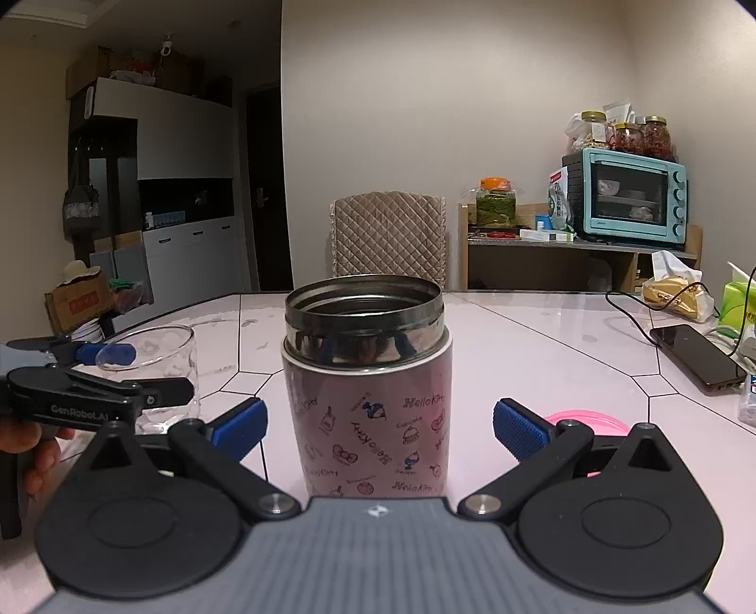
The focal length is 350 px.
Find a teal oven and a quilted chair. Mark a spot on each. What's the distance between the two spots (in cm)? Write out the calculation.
Teal oven: at (629, 198), depth ~ 89.7 cm
Quilted chair: at (390, 237), depth ~ 122.2 cm
Gap across the image ~ 79.4 cm
Depth gap = 122.2 - 89.7 = 32.5 cm
Straight-line distance = sqrt(gap across the image**2 + depth gap**2) = sqrt(79.4**2 + 32.5**2) = 85.8 cm
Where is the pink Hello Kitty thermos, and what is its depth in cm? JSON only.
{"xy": [370, 396], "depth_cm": 13.6}
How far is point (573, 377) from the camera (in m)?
0.313
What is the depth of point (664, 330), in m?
0.363
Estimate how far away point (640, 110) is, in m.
0.959
